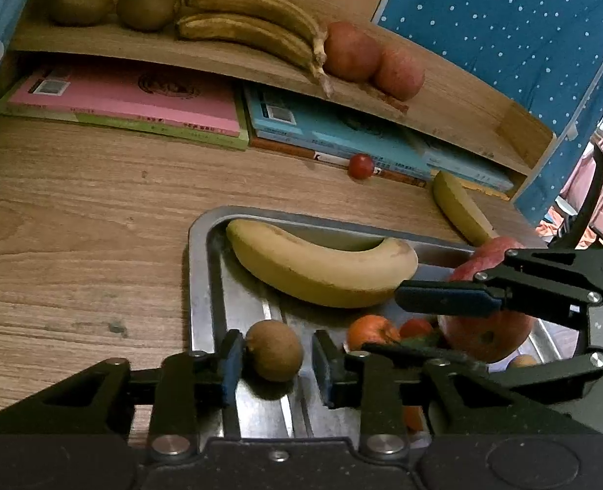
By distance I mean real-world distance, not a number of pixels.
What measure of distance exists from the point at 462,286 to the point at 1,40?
0.364 metres

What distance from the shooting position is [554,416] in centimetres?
5.8

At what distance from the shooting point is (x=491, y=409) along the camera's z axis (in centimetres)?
6.7

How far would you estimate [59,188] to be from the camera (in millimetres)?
195

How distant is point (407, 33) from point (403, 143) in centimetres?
16.3

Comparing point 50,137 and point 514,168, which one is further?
point 514,168

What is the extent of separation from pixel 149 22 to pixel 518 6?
505 mm

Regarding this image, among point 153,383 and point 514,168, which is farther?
point 514,168

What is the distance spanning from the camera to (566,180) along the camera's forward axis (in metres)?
0.563

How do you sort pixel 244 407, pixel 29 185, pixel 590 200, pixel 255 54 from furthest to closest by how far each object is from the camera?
1. pixel 590 200
2. pixel 255 54
3. pixel 29 185
4. pixel 244 407

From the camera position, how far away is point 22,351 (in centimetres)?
12.0

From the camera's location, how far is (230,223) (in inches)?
8.14

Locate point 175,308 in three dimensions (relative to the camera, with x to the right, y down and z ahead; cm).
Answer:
(-6.2, 3.1, 17.3)

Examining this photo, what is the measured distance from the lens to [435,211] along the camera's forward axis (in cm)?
37.0

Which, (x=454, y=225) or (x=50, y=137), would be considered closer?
(x=50, y=137)

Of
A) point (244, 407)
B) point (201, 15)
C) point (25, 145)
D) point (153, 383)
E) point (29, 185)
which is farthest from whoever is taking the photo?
point (201, 15)

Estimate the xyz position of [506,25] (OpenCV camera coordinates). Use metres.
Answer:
(0.318, -0.333, 0.418)

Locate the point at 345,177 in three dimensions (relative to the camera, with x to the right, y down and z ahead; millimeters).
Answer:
(43, -65, 346)

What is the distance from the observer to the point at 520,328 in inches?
7.39

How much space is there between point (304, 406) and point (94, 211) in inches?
6.39

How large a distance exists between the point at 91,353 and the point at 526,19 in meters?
0.656

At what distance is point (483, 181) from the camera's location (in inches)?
19.05

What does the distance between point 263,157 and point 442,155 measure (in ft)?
0.827
